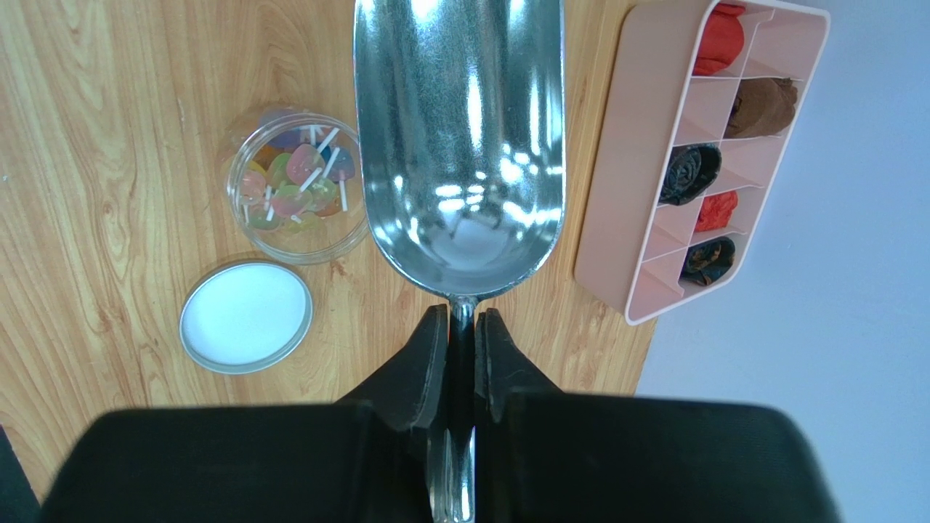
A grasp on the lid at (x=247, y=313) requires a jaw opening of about 8.6 centimeters.
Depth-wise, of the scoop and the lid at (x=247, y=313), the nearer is the scoop.
